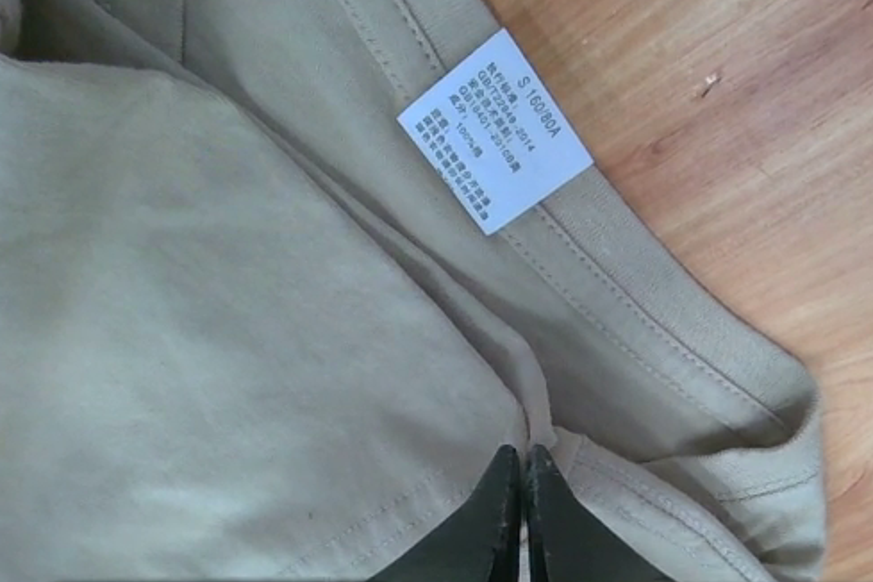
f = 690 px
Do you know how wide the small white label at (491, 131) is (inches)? roughly 1.1 in
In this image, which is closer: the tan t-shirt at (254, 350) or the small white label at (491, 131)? the small white label
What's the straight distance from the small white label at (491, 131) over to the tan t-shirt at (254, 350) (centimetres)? roughly 7.9 cm
